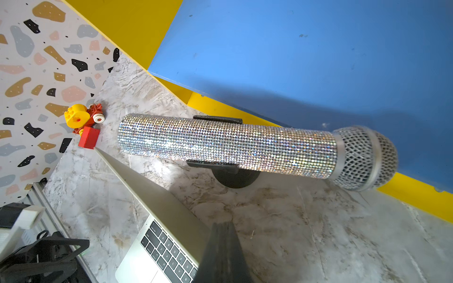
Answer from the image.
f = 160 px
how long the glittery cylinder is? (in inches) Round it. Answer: approx. 7 inches
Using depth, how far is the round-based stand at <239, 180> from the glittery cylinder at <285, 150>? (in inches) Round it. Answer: approx. 8 inches
